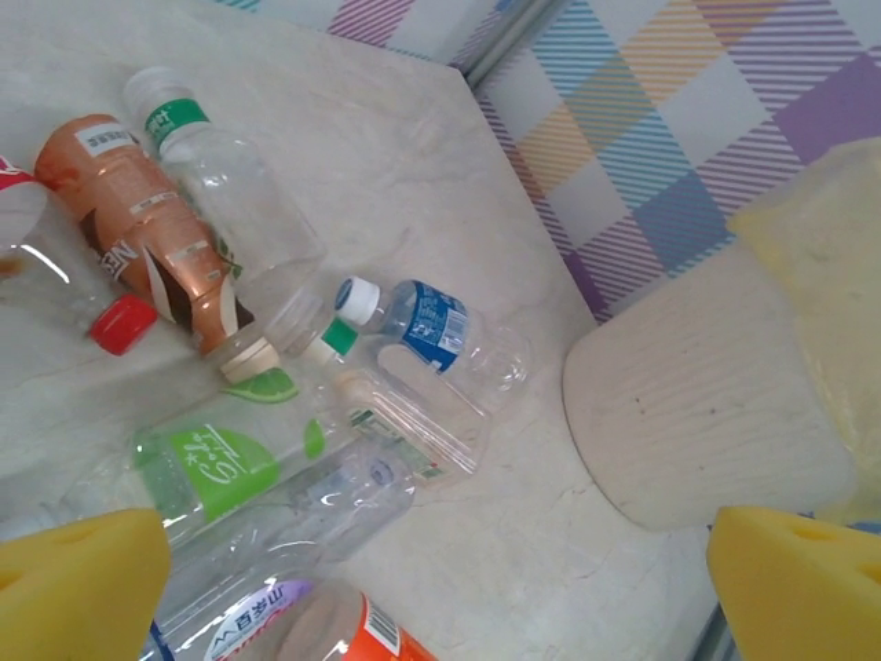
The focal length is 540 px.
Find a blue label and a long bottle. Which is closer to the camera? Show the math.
Blue label: pixel (438, 324), depth ≈ 38.0 cm
Long bottle: pixel (218, 168), depth ≈ 33.8 cm
Comparison: 33.8 < 38.0
Closer: long bottle
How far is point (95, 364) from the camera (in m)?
0.289
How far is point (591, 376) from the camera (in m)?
0.504
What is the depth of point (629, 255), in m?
0.689
